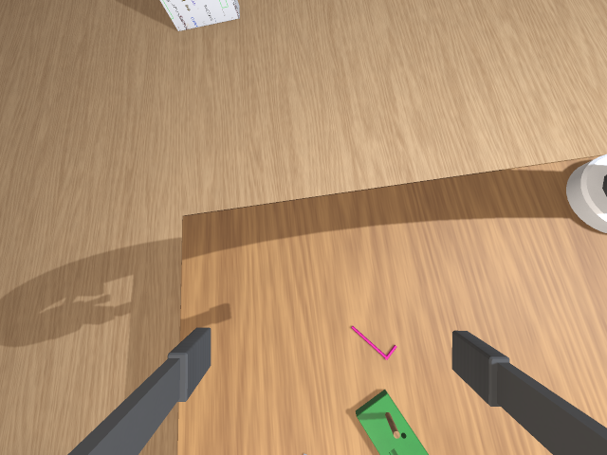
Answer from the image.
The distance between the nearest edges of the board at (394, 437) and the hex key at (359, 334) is 27 mm.
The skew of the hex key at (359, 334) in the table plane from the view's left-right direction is 41°.
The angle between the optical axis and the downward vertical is 16°.
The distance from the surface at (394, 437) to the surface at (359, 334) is 93 mm.
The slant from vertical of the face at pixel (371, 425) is 90°.
